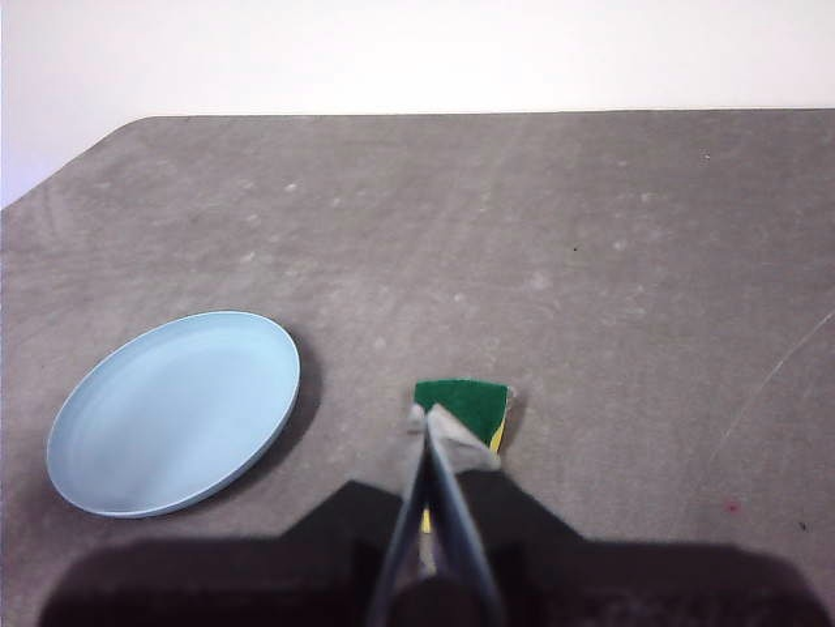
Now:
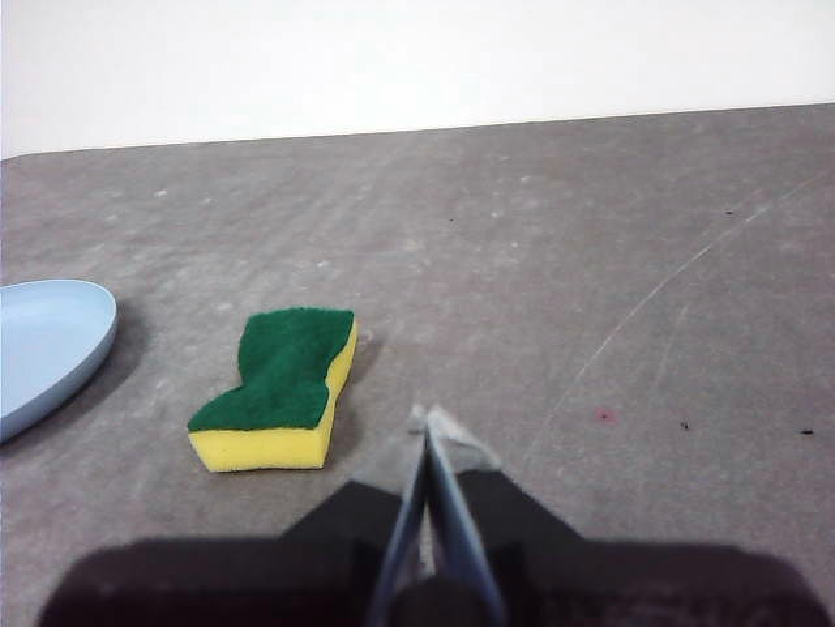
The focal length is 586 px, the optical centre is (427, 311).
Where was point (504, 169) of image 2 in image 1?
[623, 180]
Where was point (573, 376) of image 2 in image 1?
[703, 461]
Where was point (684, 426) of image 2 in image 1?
[802, 526]
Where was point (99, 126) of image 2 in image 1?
[215, 95]
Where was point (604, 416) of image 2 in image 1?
[732, 507]
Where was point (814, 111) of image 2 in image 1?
out of view
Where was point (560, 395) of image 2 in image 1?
[692, 480]
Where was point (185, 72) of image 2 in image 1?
[299, 48]
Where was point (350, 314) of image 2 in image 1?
[503, 388]
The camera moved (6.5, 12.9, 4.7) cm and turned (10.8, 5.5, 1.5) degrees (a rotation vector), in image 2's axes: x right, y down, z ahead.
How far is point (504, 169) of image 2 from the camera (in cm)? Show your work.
Same point in image 1: (623, 180)
Lens distortion: small
Without the rotation = (623, 180) rotated by (-10.8, -5.5, -1.5) degrees = (556, 290)
Disparity in y = 290 - 169 = 121 px
Pixels from centre = 290 - 311 = -21 px
Depth = (focal length · move down - pixels from centre · move ahead) / disparity = (586 · 12.9 - (-21) · 4.7) / 121 = (7559.4 - (-98.7)) / 121 = 7658.1 / 121 = 63.3 cm
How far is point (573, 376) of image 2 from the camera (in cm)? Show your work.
Same point in image 1: (703, 461)
Lens distortion: small
Without the rotation = (703, 461) rotated by (-10.8, -5.5, -1.5) degrees = (658, 570)
Disparity in y = 570 - 376 = 194 px
Pixels from centre = 570 - 311 = 259 px
Depth = (focal length · move down - pixels from centre · move ahead) / disparity = (586 · 12.9 - 259 · 4.7) / 194 = (7559.4 - 1217.3) / 194 = 6342.1 / 194 = 32.7 cm
